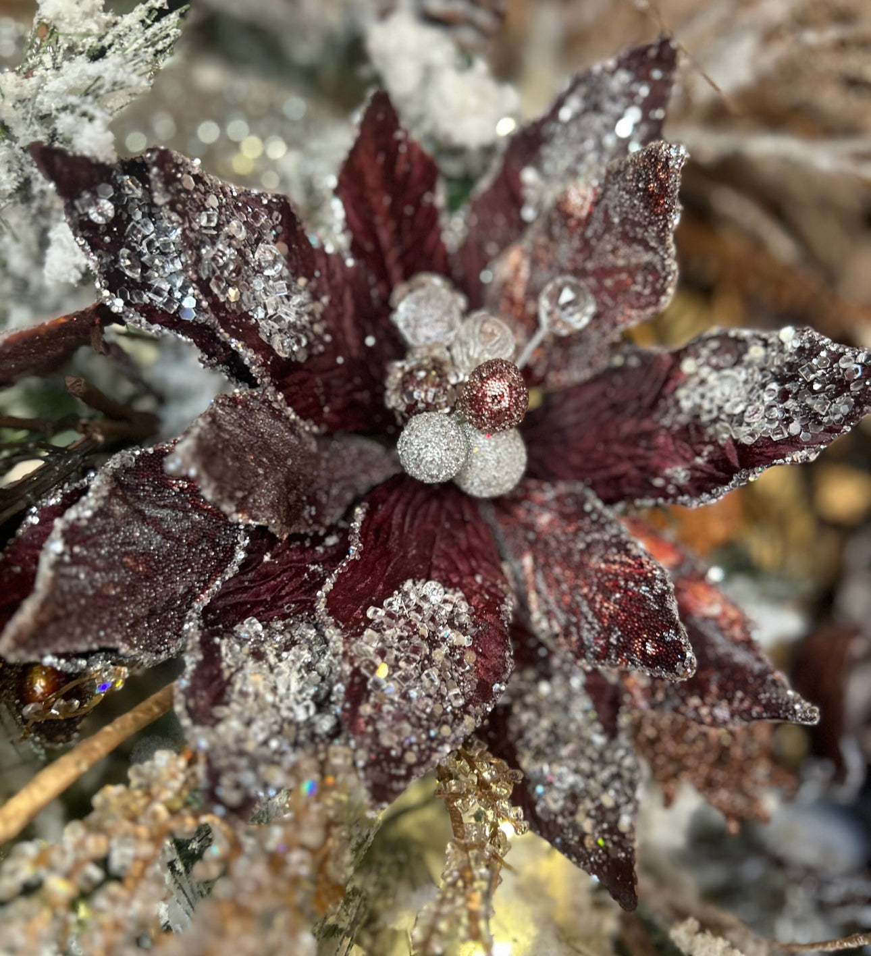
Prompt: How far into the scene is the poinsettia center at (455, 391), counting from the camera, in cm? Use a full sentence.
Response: The poinsettia center at (455, 391) lies at roughly 28.2cm from the camera.

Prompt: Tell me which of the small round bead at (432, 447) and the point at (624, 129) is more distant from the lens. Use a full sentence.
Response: As for the small round bead at (432, 447) and the point at (624, 129), the farther away is the point at (624, 129).

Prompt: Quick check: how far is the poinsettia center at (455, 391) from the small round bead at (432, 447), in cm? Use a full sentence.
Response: The poinsettia center at (455, 391) and the small round bead at (432, 447) are 2.4cm apart.

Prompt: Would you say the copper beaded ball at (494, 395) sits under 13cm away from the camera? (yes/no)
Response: No.

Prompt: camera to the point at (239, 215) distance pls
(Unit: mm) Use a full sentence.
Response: The point at (239, 215) is at a depth of 254mm.

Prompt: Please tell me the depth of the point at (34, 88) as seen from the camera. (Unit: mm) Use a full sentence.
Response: The point at (34, 88) sits 271mm from the camera.

